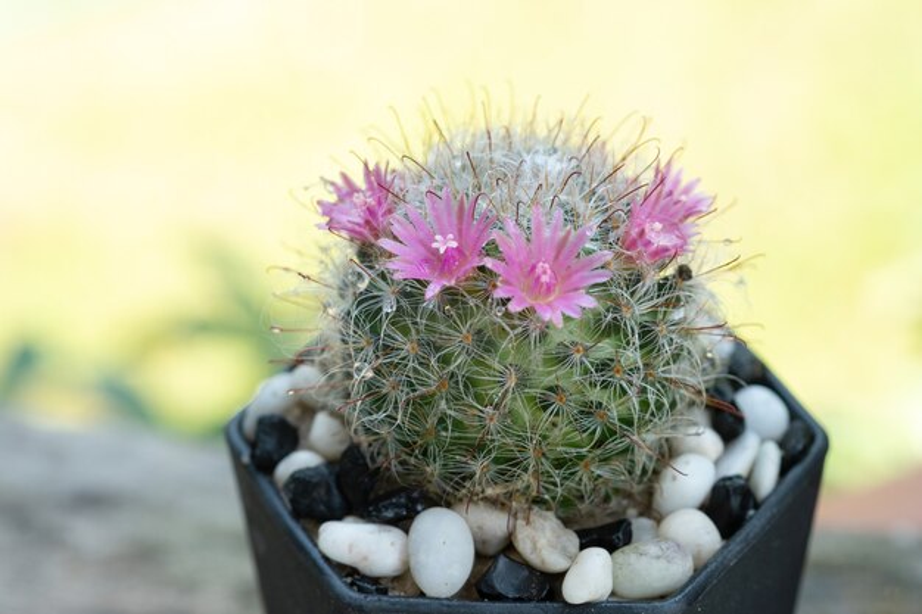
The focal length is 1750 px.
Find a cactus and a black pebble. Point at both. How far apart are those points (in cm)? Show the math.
Cactus: at (520, 315), depth ≈ 24.5 cm
Black pebble: at (513, 582), depth ≈ 25.2 cm
Difference in the image plane ≈ 3.8 cm
Depth difference = 25.2 - 24.5 = 0.7 cm
Total distance = √(difference in the image plane² + depth difference²) = √(3.8² + 0.7²) = 3.9 cm
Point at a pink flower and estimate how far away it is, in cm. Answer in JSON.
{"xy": [547, 268], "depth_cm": 24.0}
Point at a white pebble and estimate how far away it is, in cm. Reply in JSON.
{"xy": [441, 552], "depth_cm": 25.2}
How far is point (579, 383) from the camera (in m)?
0.25
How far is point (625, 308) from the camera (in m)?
0.25
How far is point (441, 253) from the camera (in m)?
0.24
